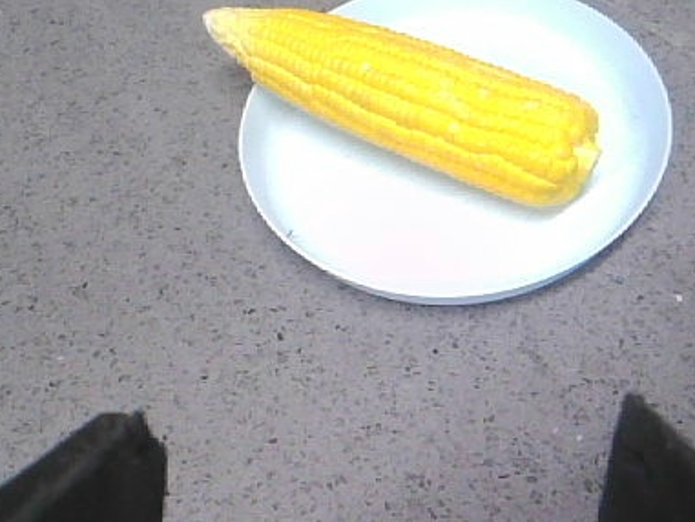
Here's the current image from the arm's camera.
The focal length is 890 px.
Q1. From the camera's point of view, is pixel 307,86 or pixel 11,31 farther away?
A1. pixel 11,31

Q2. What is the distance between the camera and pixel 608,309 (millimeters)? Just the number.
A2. 342

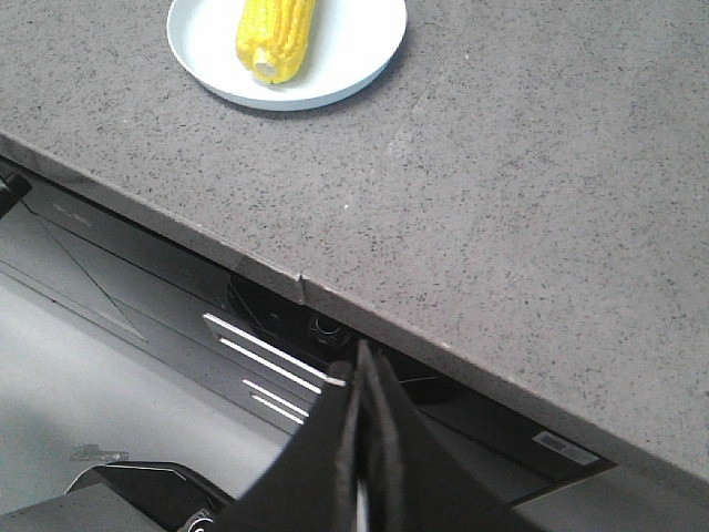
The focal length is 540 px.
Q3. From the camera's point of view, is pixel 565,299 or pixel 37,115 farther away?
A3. pixel 37,115

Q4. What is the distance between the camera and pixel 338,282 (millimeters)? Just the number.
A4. 333

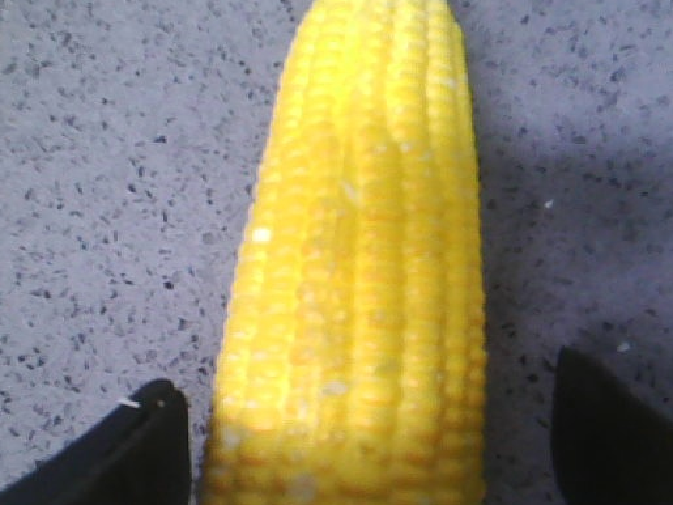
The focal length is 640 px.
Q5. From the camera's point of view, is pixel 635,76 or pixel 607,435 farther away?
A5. pixel 635,76

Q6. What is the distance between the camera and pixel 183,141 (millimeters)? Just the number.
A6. 170

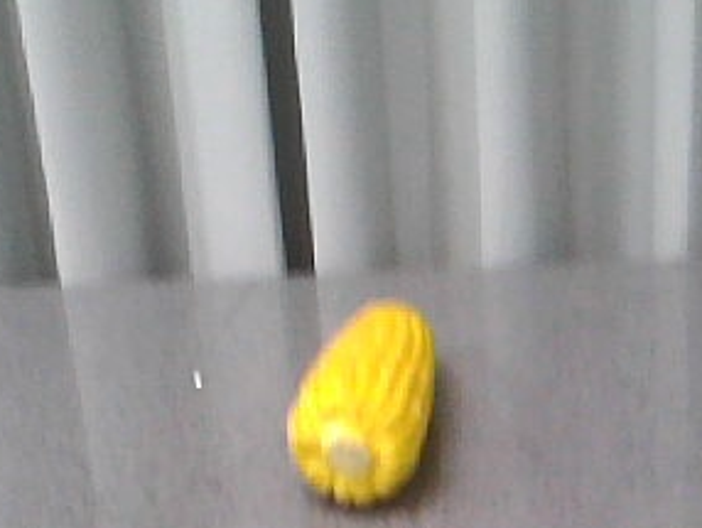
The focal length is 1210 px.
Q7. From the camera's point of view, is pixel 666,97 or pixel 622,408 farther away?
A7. pixel 666,97

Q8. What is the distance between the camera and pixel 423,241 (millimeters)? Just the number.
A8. 811

